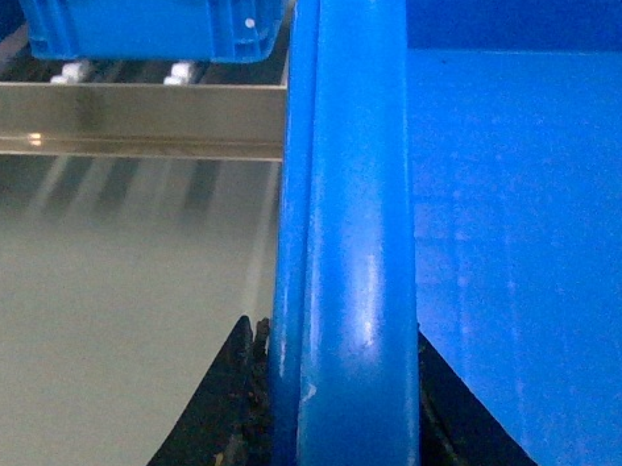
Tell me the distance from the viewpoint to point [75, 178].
Point [75, 178] lies at roughly 992 millimetres from the camera.
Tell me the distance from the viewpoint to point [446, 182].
Point [446, 182] lies at roughly 267 millimetres from the camera.
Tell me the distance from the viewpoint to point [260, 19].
Point [260, 19] lies at roughly 633 millimetres from the camera.
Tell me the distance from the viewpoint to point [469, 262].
Point [469, 262] lies at roughly 248 millimetres from the camera.
